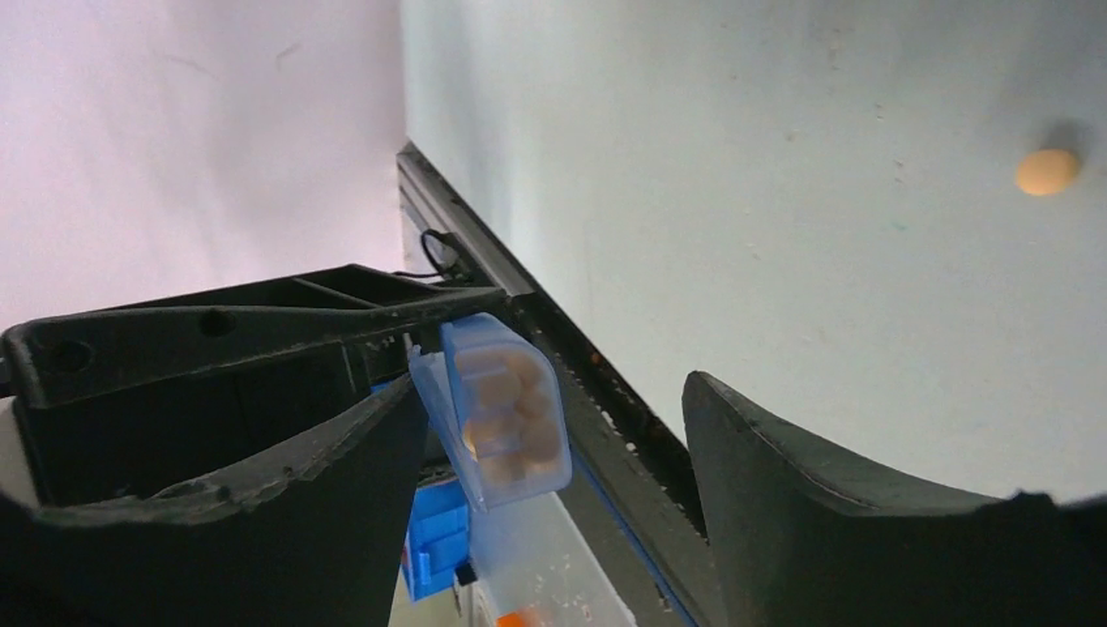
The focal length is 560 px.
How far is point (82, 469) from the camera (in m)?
0.150
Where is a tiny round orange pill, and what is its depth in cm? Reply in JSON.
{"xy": [1047, 170], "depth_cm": 12.7}
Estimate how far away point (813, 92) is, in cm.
18.1
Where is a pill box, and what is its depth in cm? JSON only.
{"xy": [486, 382], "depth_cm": 12.5}
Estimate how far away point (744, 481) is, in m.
0.098
